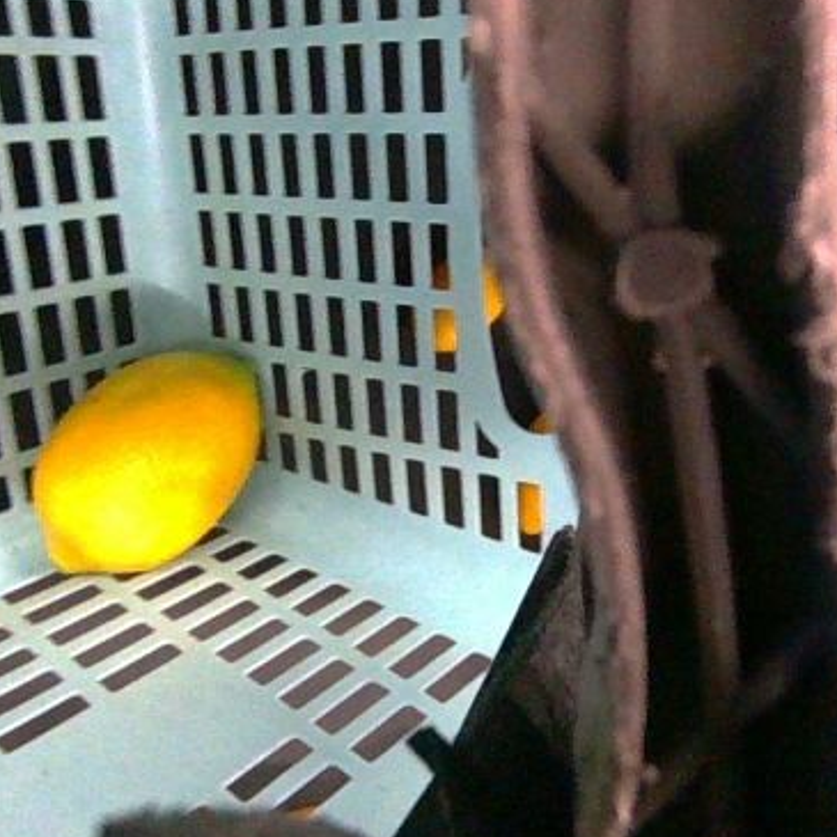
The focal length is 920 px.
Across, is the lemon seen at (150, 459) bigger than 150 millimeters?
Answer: No
